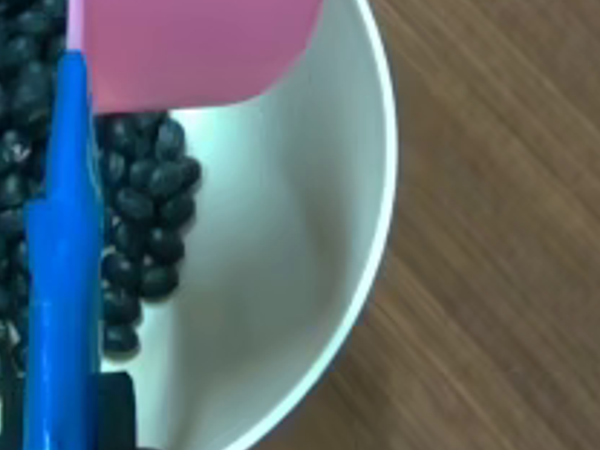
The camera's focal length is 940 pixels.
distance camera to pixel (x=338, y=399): 0.294 metres
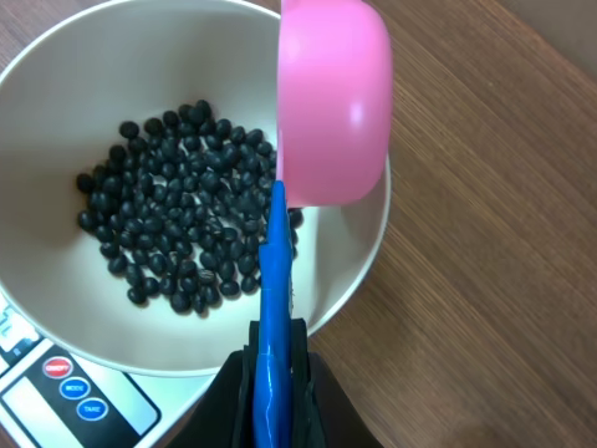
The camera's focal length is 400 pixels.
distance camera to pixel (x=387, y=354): 0.255 metres
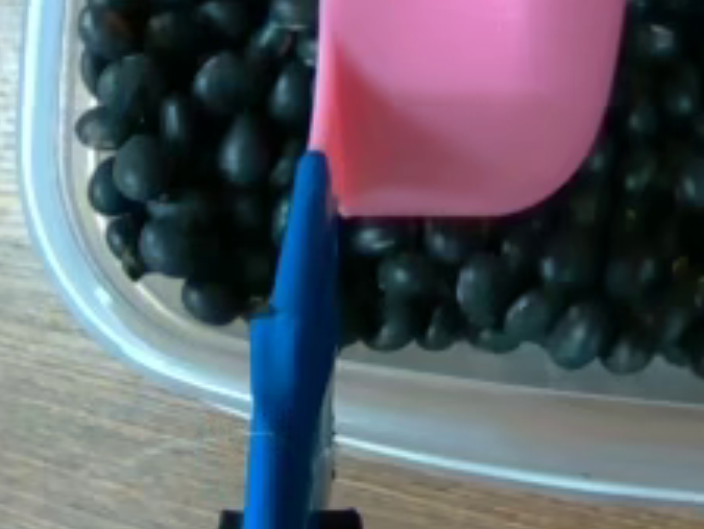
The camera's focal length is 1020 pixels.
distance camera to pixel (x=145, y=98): 0.152 metres
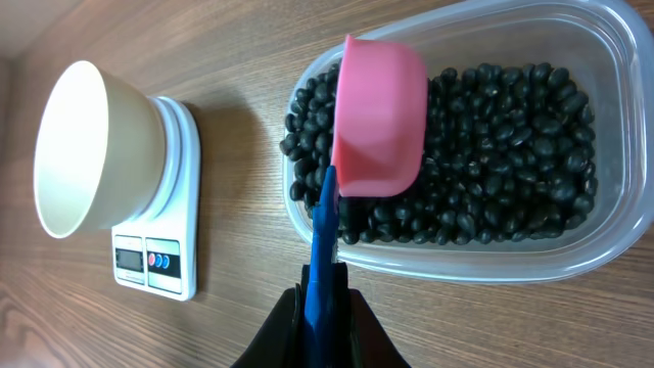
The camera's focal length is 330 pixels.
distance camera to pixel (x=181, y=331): 0.352 metres
